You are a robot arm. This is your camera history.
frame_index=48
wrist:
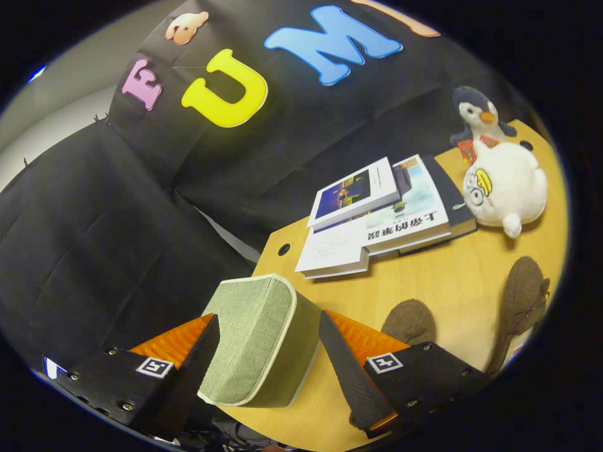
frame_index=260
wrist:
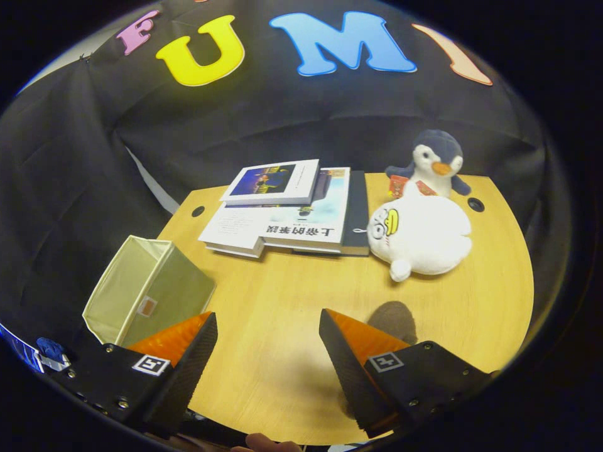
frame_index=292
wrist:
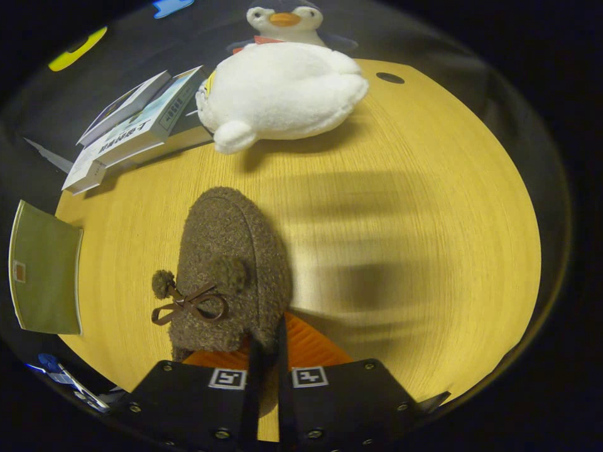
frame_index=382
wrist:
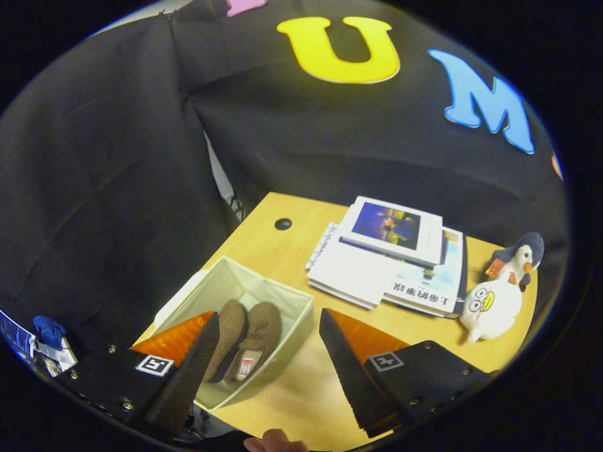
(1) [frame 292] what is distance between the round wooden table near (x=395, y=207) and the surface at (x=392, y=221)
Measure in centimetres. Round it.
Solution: 2 cm
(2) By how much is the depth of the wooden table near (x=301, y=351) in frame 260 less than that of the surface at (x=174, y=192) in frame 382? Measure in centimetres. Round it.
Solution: 48 cm
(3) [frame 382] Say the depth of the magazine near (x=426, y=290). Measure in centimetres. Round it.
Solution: 34 cm
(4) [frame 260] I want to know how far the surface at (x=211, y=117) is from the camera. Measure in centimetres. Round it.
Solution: 57 cm
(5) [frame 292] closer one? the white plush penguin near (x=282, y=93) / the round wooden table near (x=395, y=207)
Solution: the white plush penguin
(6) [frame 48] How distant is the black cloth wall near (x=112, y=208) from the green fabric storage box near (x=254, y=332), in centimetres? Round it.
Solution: 100 cm
